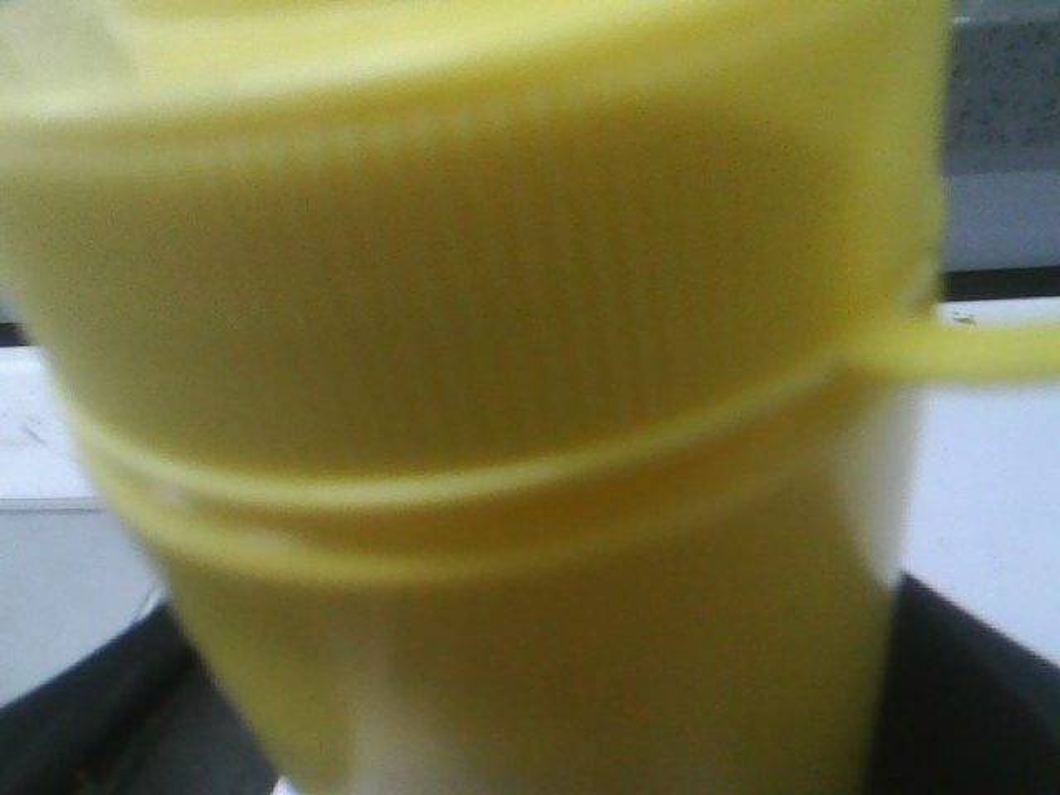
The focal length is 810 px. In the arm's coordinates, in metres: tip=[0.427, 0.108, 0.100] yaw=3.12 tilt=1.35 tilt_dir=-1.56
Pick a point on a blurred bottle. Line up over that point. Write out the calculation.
Blurred bottle: at (497, 332)
Going straight down, the gripper lands at: (546, 602)
Error right in the picture ≈ -0.011 m
Error up in the picture ≈ 0.090 m
Picture right, in the arm's axes = (cos(yaw), sin(yaw)) = (cos(3.12), sin(3.12)) = (-1.000, 0.022)
Picture up, in the arm's axes = (-sin(yaw), cos(yaw)) = (-0.022, -1.000)
Move = error right * picture right + error up * picture up = -0.011 * (-1.000, 0.022) + 0.090 * (-0.022, -1.000) = (0.009, -0.090) m
Goal = tip + move = (0.427, 0.108) + (0.009, -0.090) = (0.436, 0.018) m
Distance to move = sqrt(0.009^2 + (-0.090)^2) = 0.090 m
Lined up already (within 0.02 m)? 0.090 >= 0.02, so no
